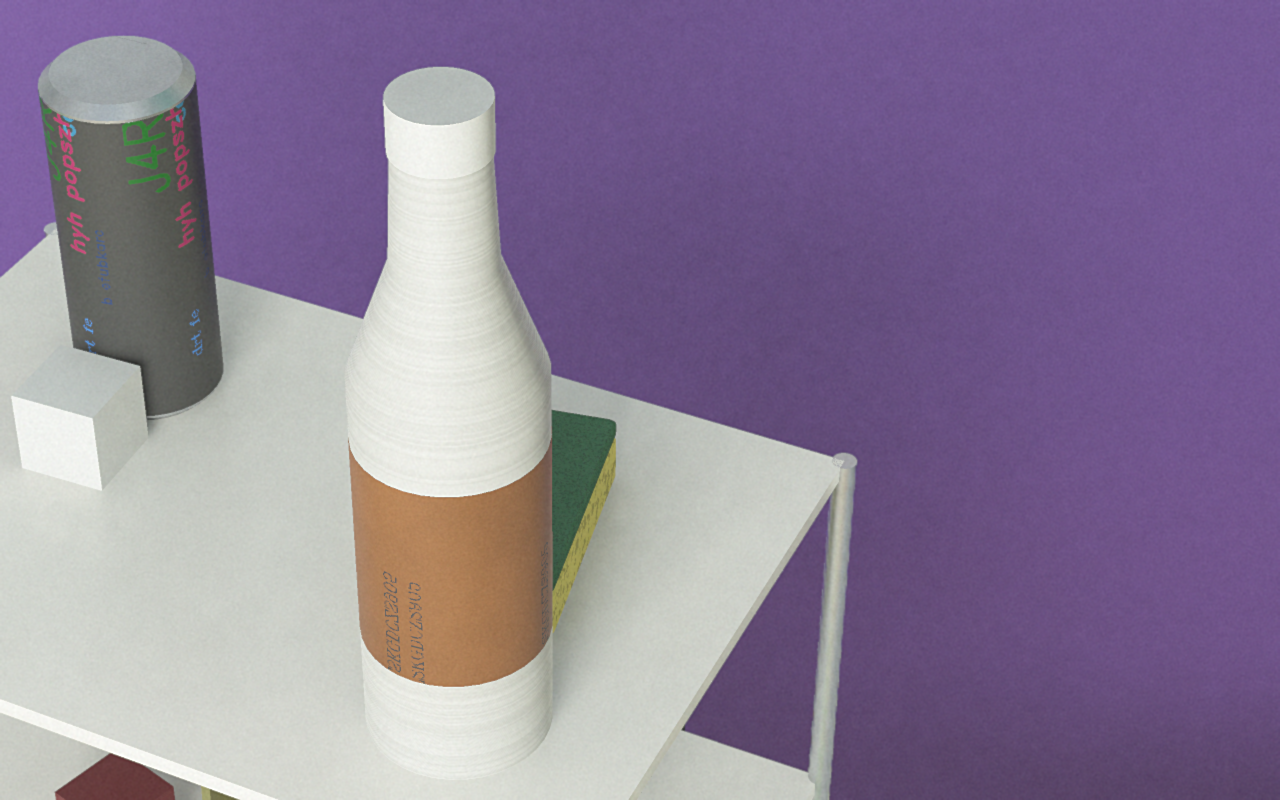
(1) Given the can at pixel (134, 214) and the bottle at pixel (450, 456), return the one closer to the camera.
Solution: The bottle, it seems.
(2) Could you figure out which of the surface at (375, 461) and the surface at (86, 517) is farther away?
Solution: The surface at (86, 517) is deeper.
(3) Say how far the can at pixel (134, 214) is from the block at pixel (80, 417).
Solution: roughly 73 millimetres
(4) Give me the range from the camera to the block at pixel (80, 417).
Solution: Estimated at 955 millimetres.
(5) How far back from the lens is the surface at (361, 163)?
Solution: About 1470 millimetres.
